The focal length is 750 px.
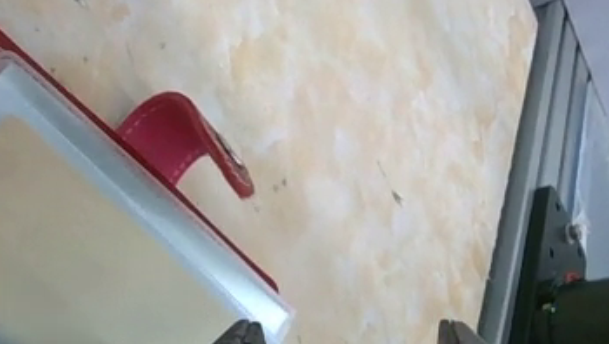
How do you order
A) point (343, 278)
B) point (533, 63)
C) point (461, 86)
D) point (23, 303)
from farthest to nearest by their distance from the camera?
1. point (533, 63)
2. point (461, 86)
3. point (343, 278)
4. point (23, 303)

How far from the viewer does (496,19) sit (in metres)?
0.466

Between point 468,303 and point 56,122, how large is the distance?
23.5cm

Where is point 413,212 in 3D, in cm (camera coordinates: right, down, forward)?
(4.6, 1.8, 31.6)

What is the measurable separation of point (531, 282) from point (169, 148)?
25.9 centimetres

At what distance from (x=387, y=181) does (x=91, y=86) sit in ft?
0.475

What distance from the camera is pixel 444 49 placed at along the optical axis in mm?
383

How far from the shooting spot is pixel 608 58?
2.057 feet

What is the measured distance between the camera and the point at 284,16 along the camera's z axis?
10.48 inches

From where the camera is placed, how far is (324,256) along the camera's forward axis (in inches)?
9.98

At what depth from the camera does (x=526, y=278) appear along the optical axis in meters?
0.393

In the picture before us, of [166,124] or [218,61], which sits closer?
[166,124]

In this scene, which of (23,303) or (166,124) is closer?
(23,303)

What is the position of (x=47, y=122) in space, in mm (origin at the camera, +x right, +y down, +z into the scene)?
(-51, -10, 156)

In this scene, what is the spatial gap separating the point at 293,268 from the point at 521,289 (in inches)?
7.63

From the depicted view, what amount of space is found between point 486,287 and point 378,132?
0.109m

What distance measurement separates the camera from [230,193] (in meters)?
0.220

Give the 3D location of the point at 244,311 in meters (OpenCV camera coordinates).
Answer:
(-0.015, 0.035, 0.187)

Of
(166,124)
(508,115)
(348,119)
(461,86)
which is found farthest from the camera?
(508,115)

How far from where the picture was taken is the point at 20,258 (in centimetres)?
14.5

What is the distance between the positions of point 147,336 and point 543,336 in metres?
0.264

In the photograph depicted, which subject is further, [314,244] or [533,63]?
[533,63]

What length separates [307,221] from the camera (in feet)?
0.816
